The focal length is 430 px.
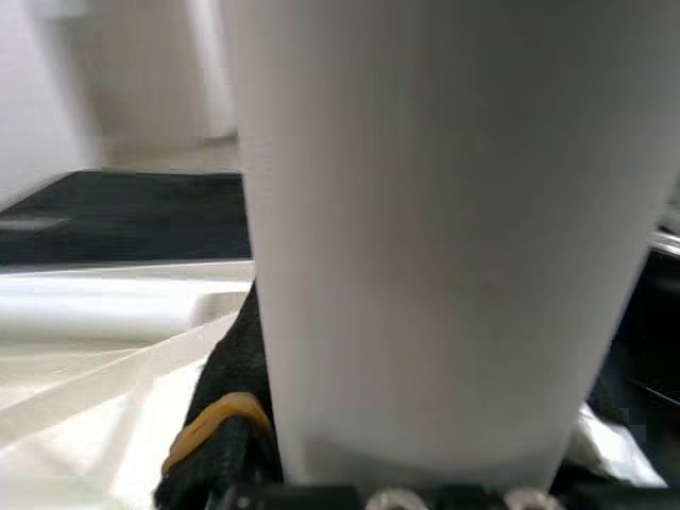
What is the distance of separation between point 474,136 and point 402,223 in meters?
0.012

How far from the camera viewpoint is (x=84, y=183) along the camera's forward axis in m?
0.735

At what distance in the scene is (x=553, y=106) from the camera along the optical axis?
0.139 ft

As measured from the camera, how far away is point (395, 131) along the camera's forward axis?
0.045 meters

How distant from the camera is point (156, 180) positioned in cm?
72.3

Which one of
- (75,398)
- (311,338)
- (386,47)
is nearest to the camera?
(386,47)

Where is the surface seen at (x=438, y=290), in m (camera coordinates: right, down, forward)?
(0.012, 0.005, 0.052)

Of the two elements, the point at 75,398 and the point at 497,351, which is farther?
the point at 75,398

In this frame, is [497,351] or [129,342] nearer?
[497,351]

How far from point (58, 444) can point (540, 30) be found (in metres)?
0.345

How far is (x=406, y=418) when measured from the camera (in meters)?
0.063

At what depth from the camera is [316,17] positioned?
43mm

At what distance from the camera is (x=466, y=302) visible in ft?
0.171

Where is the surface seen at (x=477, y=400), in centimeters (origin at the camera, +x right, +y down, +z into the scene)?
(1.9, 2.2, 6.0)

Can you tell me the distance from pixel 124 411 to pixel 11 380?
9.7cm

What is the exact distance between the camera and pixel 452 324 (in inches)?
2.11

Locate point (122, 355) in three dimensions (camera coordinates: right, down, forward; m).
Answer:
(-0.168, 0.084, 0.330)

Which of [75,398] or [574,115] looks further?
[75,398]

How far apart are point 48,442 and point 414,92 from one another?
0.339m

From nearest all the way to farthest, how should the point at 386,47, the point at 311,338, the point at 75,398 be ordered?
the point at 386,47 → the point at 311,338 → the point at 75,398

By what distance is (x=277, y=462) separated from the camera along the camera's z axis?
0.067 meters

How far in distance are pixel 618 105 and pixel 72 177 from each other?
86.9 cm
